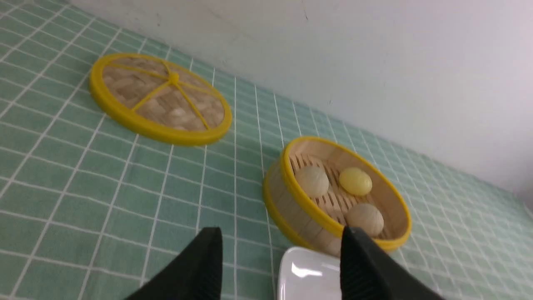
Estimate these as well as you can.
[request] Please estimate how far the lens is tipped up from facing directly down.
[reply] 60°.
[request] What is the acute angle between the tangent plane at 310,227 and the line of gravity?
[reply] 2°.
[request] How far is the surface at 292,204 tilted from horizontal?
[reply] 88°.
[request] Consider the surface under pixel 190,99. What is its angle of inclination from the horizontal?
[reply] 15°.
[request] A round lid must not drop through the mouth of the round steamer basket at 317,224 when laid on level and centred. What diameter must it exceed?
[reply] 21.4 cm.
